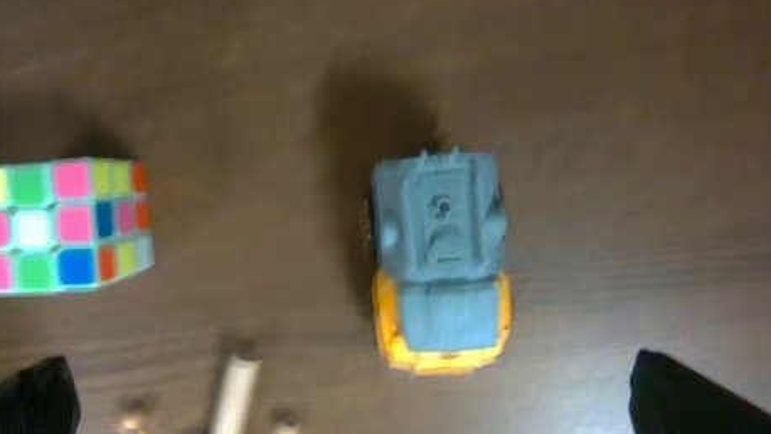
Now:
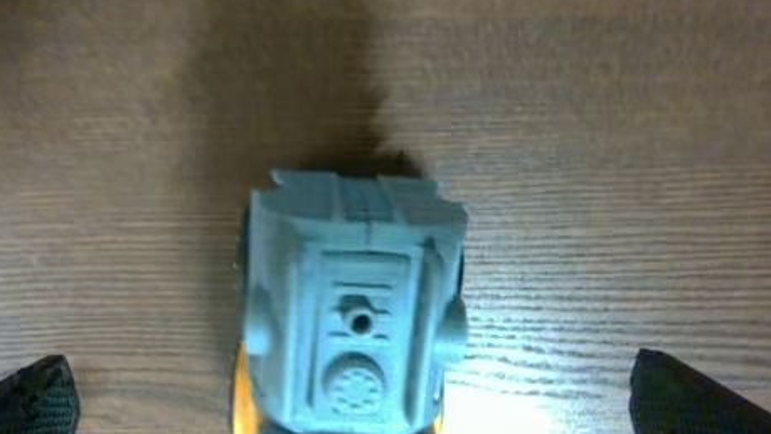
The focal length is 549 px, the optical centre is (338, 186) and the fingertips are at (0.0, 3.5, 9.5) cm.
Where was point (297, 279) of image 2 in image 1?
[407, 190]
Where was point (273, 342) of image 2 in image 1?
[399, 233]
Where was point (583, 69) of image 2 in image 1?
[562, 83]
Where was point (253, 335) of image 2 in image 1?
[388, 235]
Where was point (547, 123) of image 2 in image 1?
[544, 118]
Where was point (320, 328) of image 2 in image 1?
[423, 217]
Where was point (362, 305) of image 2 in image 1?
[444, 197]
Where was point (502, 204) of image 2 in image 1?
[524, 173]
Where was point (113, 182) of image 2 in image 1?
[281, 197]
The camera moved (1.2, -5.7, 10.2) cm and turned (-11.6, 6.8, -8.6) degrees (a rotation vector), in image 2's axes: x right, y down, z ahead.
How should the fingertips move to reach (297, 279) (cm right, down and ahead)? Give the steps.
In image 1: (407, 190)
Lens distortion: small
With the camera's turn undone = (407, 190) rotated by (11.6, -6.8, 8.6) degrees = (349, 84)
Shift in y = 84 - 279 = -195 px
Pixels from centre = 84 - 186 = -102 px
Depth = (focal length * move down - pixels from centre * move ahead) / shift = (549 * (-5.7) - (-102) * 10.2) / (-195) = (-3129.3 - (-1040.4)) / (-195) = -2088.9 / (-195) = 10.7 cm
Right of the camera = (x - centre x) * depth / focal length = (297 - 338) * 10.7 / 549 = -0.8 cm
Down from the camera = (y - centre y) * depth / focal length = (279 - 186) * 10.7 / 549 = 1.8 cm
Offset = (right, down, depth) - fingertips = (-0.8, 1.8, 10.7) - (0.0, 3.5, 9.5) = (-0.8, -1.7, 1.2) cm
If I closed now, would that point be between the fingertips? no
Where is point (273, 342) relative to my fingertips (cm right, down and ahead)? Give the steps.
In image 1: (399, 233)
Lens distortion: small
With the camera's turn undone = (399, 233) rotated by (11.6, -6.8, 8.6) degrees = (334, 125)
Shift in y = 125 - 342 = -217 px
Pixels from centre = 125 - 186 = -61 px
Depth = (focal length * move down - pixels from centre * move ahead) / shift = (549 * (-5.7) - (-61) * 10.2) / (-217) = (-3129.3 - (-622.2)) / (-217) = -2507.1 / (-217) = 11.6 cm
Right of the camera = (x - centre x) * depth / focal length = (273 - 338) * 11.6 / 549 = -1.4 cm
Down from the camera = (y - centre y) * depth / focal length = (342 - 186) * 11.6 / 549 = 3.3 cm
Offset = (right, down, depth) - fingertips = (-1.4, 3.3, 11.6) - (0.0, 3.5, 9.5) = (-1.4, -0.2, 2.1) cm
If I closed now, would that point be between the fingertips? no
